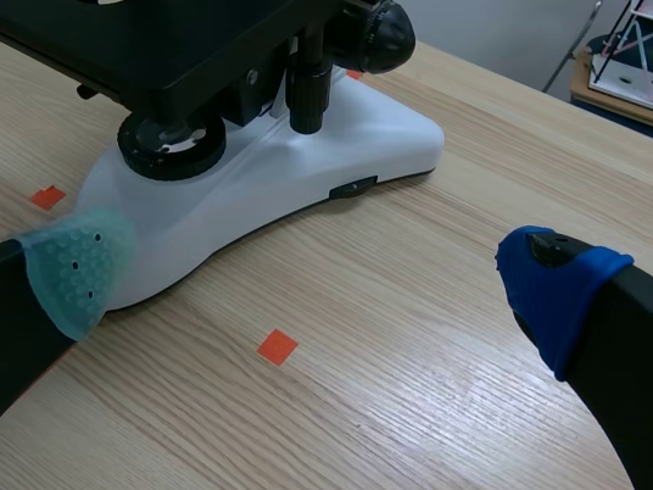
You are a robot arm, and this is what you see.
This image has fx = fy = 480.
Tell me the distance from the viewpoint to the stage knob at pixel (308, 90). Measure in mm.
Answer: It's roughly 281 millimetres from the lens.
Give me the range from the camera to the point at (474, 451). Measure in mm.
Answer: Roughly 286 millimetres.
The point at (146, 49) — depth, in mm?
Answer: Looks like 184 millimetres.
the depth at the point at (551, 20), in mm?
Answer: It's 1159 millimetres away.
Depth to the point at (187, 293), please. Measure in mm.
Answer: Close to 334 millimetres.
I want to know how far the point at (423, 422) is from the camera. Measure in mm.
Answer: Maybe 294 millimetres.
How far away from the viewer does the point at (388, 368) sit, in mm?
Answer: The camera is 313 millimetres from the point at (388, 368).
